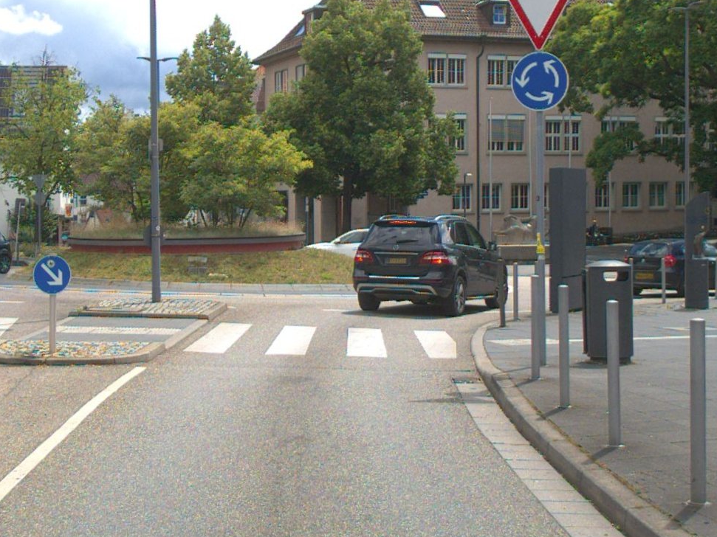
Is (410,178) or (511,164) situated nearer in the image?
(410,178)

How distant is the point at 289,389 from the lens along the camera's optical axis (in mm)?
11375

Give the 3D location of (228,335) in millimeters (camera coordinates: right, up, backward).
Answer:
(-1822, -898, -16674)

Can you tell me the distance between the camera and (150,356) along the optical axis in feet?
43.4

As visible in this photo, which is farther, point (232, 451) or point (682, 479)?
point (232, 451)

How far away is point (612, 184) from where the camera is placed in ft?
240

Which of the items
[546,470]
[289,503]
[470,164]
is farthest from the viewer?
[470,164]

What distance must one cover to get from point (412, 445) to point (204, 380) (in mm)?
3608

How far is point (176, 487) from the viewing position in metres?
7.14

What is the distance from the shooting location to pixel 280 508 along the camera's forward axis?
6690mm

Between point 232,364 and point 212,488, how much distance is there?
242 inches

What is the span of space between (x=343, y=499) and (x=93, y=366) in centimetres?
634

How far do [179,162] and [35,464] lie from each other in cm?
2732

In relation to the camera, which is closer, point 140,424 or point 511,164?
point 140,424

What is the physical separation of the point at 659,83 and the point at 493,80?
11999mm

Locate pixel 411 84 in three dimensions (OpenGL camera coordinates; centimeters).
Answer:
(252, 837, -5714)

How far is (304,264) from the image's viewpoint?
31.6 meters

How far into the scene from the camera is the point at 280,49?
7549 cm

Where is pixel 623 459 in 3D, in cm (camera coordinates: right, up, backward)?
(164, -113, -764)

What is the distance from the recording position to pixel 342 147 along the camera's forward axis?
55.9 meters

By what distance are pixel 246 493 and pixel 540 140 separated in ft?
214

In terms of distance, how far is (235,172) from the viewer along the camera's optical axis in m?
32.3

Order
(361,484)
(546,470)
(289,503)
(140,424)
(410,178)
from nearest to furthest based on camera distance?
(289,503), (361,484), (546,470), (140,424), (410,178)
